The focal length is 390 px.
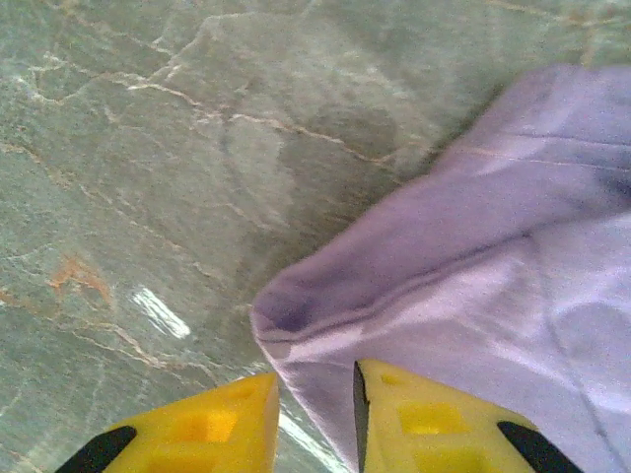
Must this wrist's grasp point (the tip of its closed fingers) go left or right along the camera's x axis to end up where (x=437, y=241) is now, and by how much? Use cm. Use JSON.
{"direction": "right", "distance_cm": 3.1}

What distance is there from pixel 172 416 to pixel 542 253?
9.1 centimetres

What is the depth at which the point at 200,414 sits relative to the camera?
2.80 inches

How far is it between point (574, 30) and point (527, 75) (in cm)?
1.3

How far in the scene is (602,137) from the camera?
0.090 meters

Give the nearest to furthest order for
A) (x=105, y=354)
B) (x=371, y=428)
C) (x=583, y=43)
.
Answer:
(x=371, y=428), (x=583, y=43), (x=105, y=354)

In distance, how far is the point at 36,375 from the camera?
0.373 feet

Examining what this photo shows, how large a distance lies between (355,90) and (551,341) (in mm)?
80

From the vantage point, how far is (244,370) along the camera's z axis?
0.109 metres

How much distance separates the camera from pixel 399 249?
99 millimetres

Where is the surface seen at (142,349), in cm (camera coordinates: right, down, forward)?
(-4.8, 3.2, 11.0)

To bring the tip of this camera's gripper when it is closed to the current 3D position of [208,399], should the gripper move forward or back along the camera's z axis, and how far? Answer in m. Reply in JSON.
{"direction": "back", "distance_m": 0.019}

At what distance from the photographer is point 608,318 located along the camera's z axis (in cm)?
9.5

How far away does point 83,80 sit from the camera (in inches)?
3.76

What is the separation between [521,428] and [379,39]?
0.084m

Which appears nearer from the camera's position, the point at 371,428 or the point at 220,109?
the point at 371,428

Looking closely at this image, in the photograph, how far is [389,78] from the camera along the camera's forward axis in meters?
0.091

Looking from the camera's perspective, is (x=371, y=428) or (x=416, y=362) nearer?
(x=371, y=428)

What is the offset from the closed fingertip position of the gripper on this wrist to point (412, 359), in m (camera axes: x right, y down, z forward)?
(0.026, -0.002, 0.011)

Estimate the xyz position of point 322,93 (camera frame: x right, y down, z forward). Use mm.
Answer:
(3, -35, 93)

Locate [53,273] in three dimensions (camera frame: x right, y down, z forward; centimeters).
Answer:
(-7.1, 1.0, 10.7)

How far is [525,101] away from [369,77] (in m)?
0.037

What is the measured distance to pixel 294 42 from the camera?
0.091 meters

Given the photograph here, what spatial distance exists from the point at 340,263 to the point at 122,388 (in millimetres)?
74

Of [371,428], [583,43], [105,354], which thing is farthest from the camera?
[105,354]

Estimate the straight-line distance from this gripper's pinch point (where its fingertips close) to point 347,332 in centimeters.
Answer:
1.7
